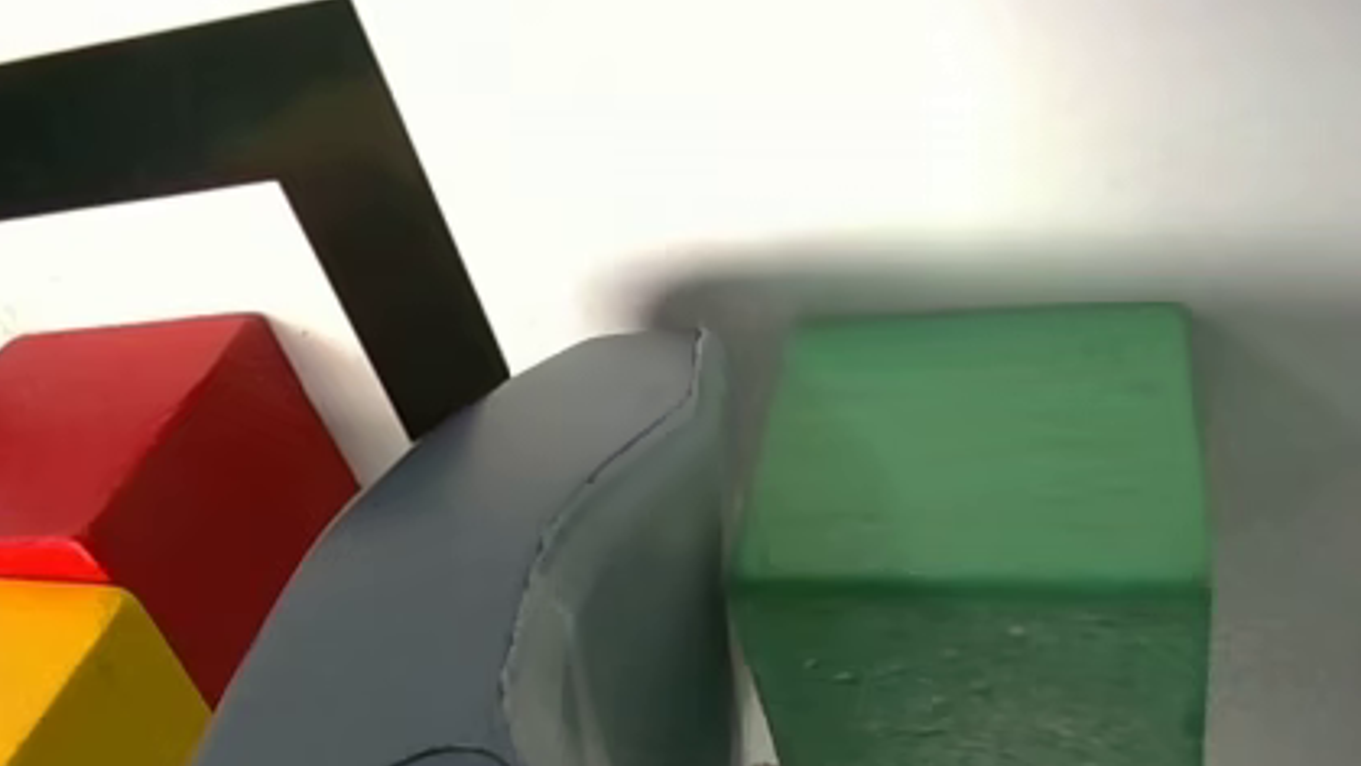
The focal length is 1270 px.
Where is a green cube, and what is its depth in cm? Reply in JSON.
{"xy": [972, 540], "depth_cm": 10.8}
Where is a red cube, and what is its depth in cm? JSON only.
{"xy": [157, 459], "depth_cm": 13.6}
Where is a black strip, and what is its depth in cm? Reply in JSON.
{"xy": [258, 98], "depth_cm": 13.4}
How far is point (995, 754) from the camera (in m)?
0.117
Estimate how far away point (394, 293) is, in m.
0.148
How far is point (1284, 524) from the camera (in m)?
0.142
